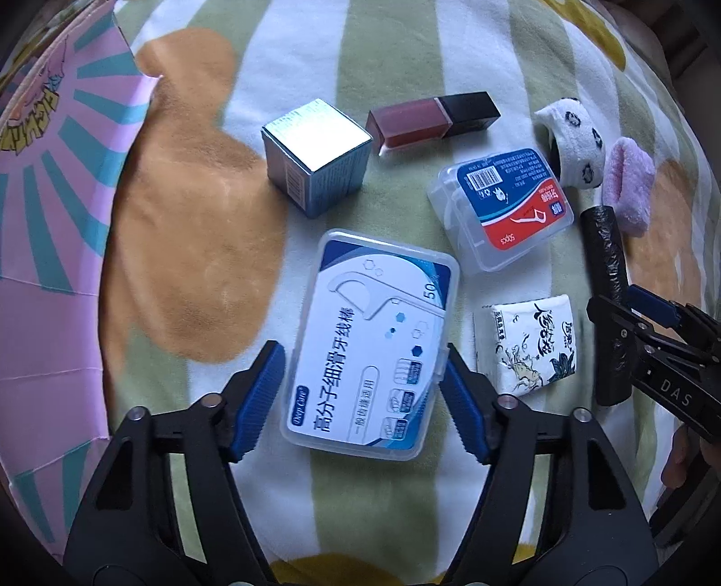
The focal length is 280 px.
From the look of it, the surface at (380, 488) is 12 cm from the camera.
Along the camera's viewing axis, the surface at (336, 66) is 13 cm out.
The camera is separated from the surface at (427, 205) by 13 cm.
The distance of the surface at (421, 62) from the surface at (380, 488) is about 26 cm.
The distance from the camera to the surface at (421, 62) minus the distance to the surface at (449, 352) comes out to 4 cm.
